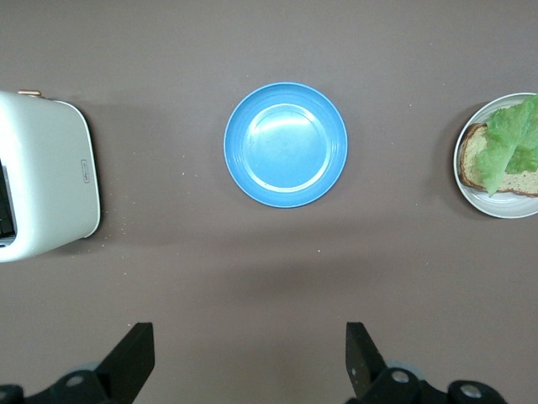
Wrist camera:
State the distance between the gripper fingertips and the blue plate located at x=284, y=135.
416 mm, roughly.
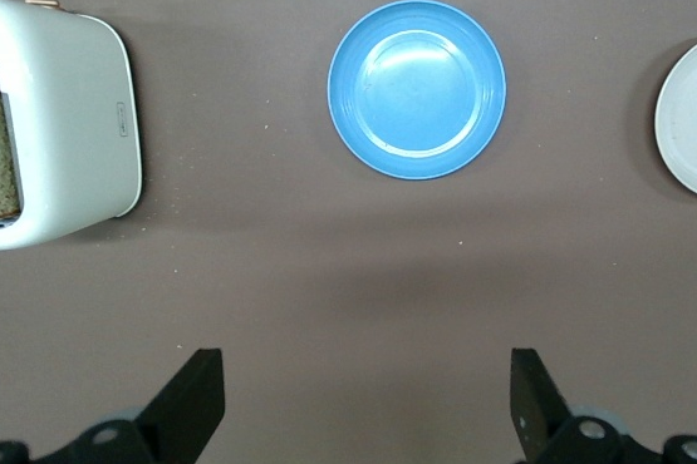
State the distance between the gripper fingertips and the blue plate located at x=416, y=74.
432 mm, roughly.
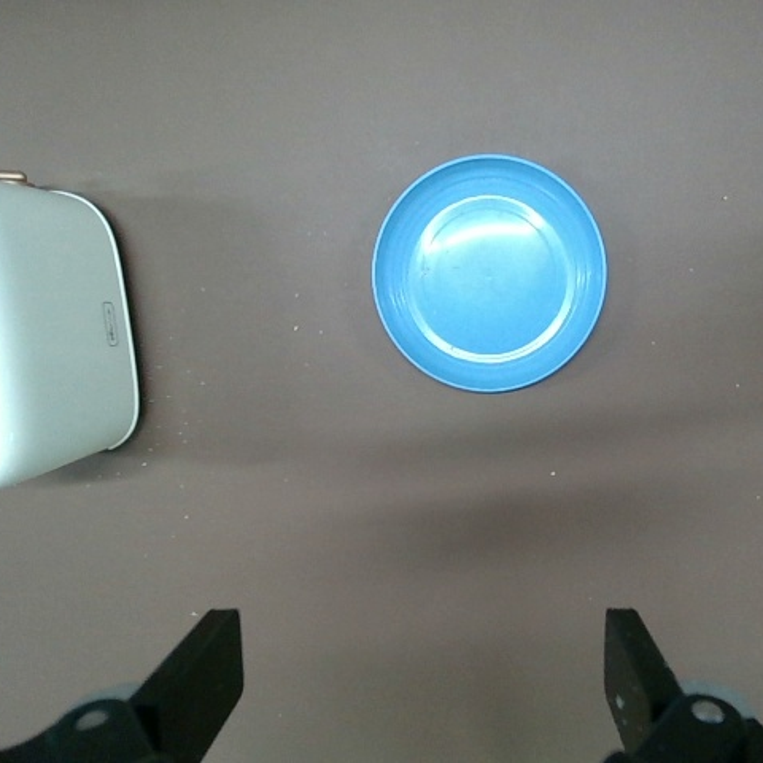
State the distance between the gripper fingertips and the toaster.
410 mm, roughly.
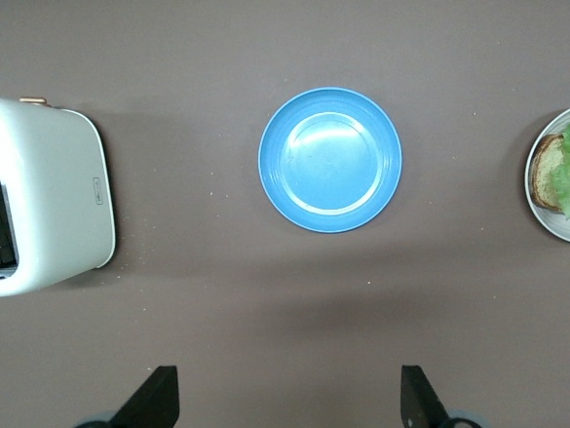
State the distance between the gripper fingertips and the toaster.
410 mm, roughly.
